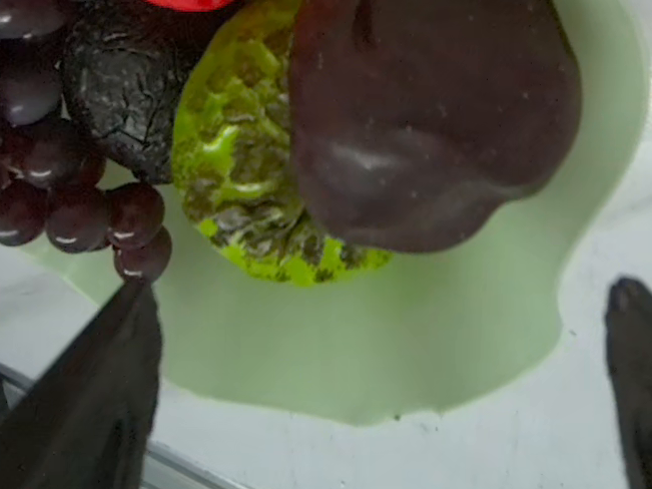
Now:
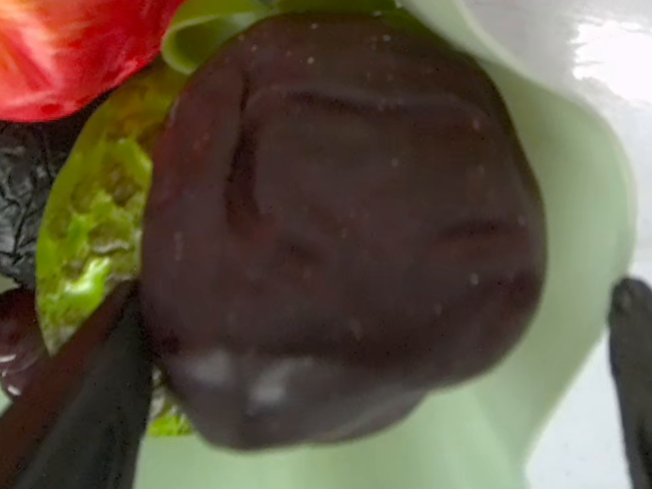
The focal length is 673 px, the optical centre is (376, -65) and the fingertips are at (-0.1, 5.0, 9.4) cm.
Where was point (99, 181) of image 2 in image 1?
[232, 70]
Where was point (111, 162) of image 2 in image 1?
[242, 56]
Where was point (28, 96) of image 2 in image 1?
out of view
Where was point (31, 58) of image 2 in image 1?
out of view
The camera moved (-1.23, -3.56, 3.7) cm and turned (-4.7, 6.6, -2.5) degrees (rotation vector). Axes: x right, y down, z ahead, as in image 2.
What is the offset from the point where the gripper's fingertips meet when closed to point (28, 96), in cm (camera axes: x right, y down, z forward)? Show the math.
Same point in image 1: out of view, so can't triangulate
Estimated depth ≈ 11.2 cm
Right of the camera ≈ -5.8 cm
Down from the camera ≈ 2.5 cm
From the fingertips = (right, down, depth) - fingertips = (-5.8, 2.5, 11.2) - (-0.1, 5.0, 9.4) = (-5.7, -2.5, 1.8) cm
Between the fingers? no
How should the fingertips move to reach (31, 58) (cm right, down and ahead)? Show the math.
Same point in image 1: out of view, so can't triangulate
Estimated depth ≈ 10.8 cm
Right of the camera = (x - centre x) × depth / focal length = (31 - 376) × 10.8 / 673 = -5.5 cm
Down from the camera = (y - centre y) × depth / focal length = (58 - (-65)) × 10.8 / 673 = 2.0 cm
From the fingertips = (right, down, depth) - fingertips = (-5.5, 2.0, 10.8) - (-0.1, 5.0, 9.4) = (-5.4, -3.0, 1.4) cm
Between the fingers? no
